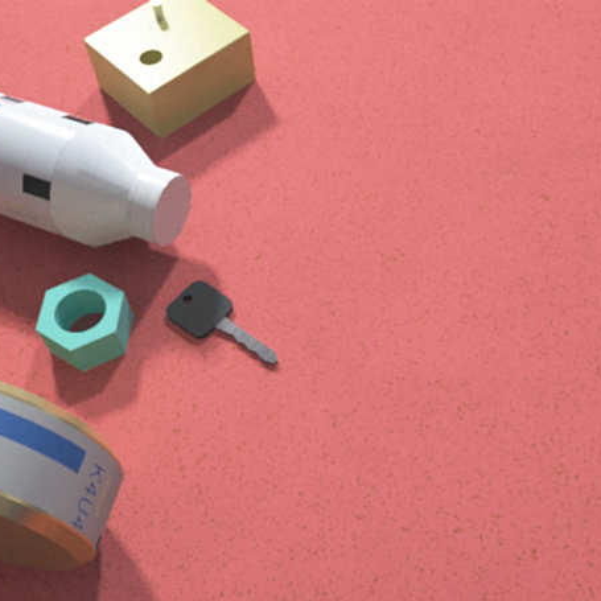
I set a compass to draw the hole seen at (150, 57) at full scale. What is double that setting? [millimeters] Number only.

12

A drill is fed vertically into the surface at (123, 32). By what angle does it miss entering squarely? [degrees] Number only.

0

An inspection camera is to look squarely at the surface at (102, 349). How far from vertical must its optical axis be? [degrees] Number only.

90

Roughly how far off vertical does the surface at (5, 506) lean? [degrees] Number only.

31

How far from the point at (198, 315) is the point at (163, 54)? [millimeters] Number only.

137

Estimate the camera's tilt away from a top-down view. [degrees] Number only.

35

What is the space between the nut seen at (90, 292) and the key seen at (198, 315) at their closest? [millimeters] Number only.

14

